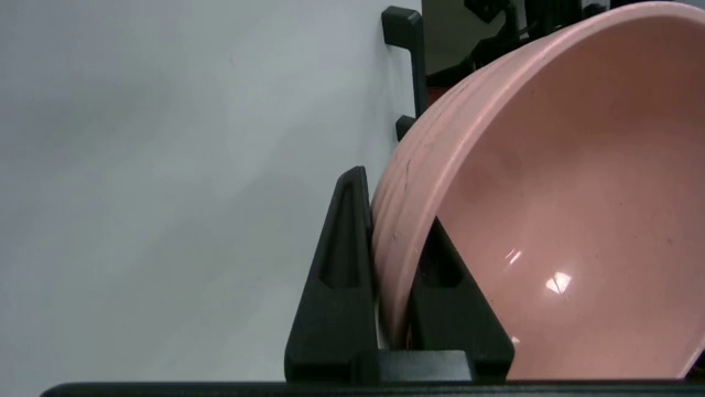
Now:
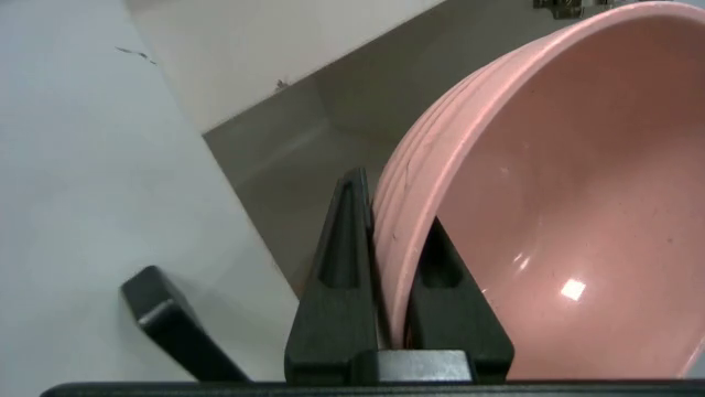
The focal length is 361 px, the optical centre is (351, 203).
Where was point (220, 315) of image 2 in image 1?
[400, 70]
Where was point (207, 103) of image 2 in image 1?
out of view
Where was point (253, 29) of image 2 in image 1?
out of view
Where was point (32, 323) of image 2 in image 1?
[355, 37]
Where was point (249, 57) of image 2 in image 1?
out of view
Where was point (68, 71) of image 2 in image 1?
out of view
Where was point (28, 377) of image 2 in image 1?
[349, 68]
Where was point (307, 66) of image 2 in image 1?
out of view
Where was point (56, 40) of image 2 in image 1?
out of view
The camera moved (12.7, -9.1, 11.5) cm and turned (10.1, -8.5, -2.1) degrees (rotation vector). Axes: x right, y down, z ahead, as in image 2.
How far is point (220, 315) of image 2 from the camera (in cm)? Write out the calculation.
Match in image 1: (400, 70)
Lens distortion: small
With the camera's turn undone = (400, 70) rotated by (-10.1, 8.5, 2.1) degrees = (456, 138)
Disparity in x = 456 - 220 = 236 px
Pixels from centre = 456 - 351 = 105 px
Depth = (focal length × move right - pixels from centre × move ahead) / disparity = (361 × 12.7 - 105 × 11.5) / 236 = (4584.7 - 1207.5) / 236 = 3377.2 / 236 = 14.3 cm
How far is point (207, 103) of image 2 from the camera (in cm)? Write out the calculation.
Match in image 1: out of view, so can't triangulate
Depth ≈ 12.2 cm
